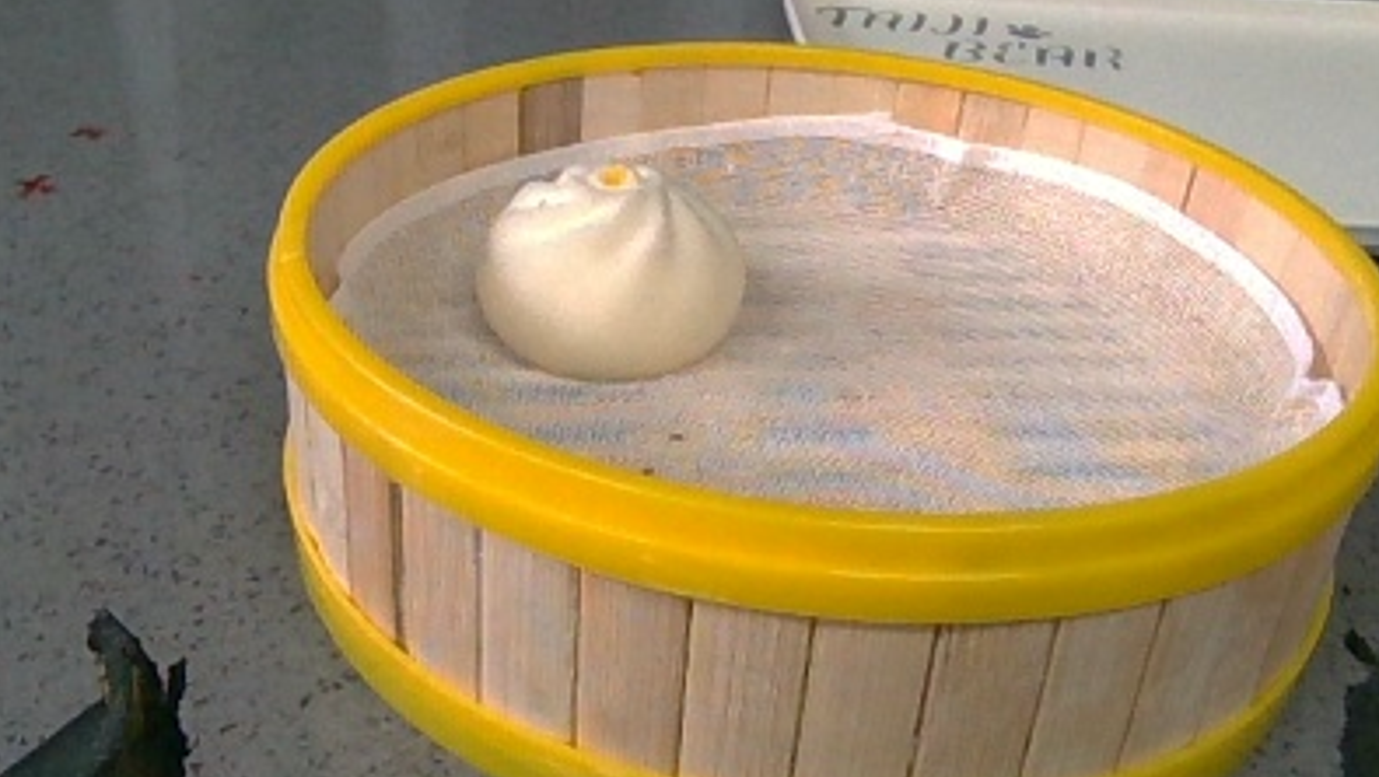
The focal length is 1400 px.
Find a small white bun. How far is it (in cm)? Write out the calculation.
Location: (610, 267)
Endpoints: (477, 271), (747, 271)
Size in pixels = 747 − 477 = 270 px
True size ≈ 5.8 cm
Depth = focal length × true size / size in pixels = 1400 × 5.8 / 270 = 30.1 cm
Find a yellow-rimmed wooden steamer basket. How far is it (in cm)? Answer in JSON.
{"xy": [838, 589], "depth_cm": 19.3}
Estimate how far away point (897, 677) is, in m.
0.202
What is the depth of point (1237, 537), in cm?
20.5
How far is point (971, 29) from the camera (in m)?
0.641
